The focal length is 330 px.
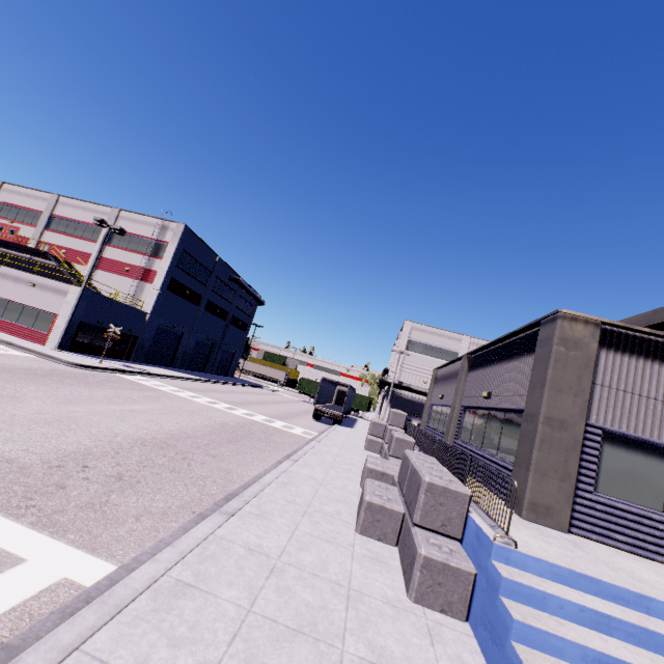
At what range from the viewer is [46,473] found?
6730 mm

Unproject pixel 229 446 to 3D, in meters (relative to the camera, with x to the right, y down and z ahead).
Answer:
(-3.98, 4.46, 12.93)

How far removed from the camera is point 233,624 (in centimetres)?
397

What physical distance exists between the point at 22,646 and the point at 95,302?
96.2 ft

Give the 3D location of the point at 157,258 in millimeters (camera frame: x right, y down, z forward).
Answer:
(-18150, -7594, 34469)

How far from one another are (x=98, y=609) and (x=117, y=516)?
2759 millimetres

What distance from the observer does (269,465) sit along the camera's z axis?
12.0m

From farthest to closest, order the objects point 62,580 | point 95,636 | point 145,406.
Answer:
point 145,406
point 62,580
point 95,636

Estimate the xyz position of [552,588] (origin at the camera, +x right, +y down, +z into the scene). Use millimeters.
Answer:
(3211, 3740, 4836)

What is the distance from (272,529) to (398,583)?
2.55 meters

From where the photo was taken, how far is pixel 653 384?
794cm

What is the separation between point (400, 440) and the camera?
15.0 metres

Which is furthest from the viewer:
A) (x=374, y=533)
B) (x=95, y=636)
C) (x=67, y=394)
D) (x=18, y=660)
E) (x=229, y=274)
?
(x=229, y=274)

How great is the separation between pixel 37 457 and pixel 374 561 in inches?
298

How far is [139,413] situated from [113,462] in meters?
6.26

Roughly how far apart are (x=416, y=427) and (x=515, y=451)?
7.69 m

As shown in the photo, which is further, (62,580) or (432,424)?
(432,424)

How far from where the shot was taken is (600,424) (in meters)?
7.89

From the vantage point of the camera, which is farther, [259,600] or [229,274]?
[229,274]

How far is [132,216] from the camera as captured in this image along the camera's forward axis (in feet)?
118

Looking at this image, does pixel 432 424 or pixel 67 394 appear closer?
pixel 67 394

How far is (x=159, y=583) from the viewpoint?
4.27 meters

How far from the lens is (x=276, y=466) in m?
11.9
